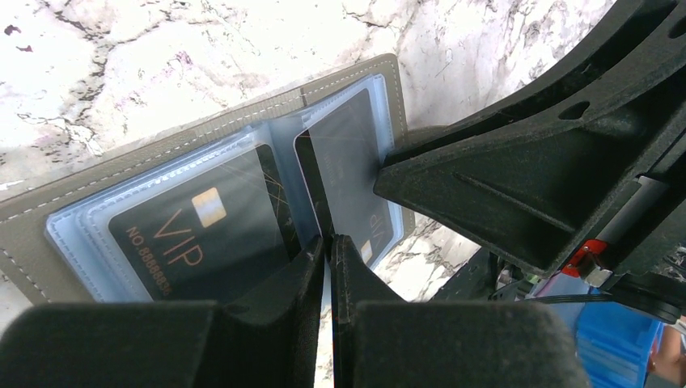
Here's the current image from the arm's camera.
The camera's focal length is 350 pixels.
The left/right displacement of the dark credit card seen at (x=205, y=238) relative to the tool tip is 3.9 cm to the left.
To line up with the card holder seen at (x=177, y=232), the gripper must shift left.
